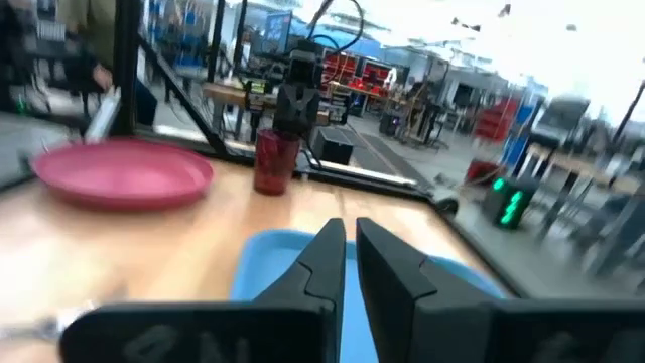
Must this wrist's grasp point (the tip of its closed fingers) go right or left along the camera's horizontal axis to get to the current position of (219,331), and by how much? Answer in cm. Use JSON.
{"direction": "left", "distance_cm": 2.1}

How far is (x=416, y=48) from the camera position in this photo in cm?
511.3

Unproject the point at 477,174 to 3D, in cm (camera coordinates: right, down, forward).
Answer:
(204.5, -7.4, 424.9)

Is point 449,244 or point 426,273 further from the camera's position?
point 449,244

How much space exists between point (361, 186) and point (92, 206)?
0.52 m

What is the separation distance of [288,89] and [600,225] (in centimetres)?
364.3

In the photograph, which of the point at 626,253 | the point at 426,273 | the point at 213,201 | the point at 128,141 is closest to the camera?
the point at 426,273

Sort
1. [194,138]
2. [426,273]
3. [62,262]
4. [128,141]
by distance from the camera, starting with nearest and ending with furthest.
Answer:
[426,273] → [62,262] → [128,141] → [194,138]

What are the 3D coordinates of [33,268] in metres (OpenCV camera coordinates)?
(-0.277, 0.085, 0.311)

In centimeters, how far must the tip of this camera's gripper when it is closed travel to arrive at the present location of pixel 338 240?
2.4

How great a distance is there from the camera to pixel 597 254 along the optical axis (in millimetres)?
2895

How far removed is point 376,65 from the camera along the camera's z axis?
17.360ft

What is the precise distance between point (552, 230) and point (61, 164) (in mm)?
4192

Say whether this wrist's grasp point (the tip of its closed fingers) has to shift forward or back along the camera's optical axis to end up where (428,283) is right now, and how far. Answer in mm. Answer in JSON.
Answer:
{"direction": "back", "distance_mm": 45}

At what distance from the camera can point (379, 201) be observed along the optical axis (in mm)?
727

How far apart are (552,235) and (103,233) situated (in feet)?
13.11

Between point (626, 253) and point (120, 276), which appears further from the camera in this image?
point (626, 253)

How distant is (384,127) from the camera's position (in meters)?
5.54

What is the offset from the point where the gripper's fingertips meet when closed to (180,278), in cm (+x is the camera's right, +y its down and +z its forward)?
(-16.0, 8.6, 23.6)

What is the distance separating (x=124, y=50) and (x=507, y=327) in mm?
773

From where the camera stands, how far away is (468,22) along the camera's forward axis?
488.1 centimetres

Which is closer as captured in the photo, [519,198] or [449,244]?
[449,244]

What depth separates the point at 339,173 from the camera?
79.9 centimetres

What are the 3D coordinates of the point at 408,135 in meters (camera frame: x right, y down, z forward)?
(1.486, -0.761, 5.519)

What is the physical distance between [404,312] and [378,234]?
28 mm

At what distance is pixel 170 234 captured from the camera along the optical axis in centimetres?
42.0

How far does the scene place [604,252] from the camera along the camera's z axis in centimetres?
287.3
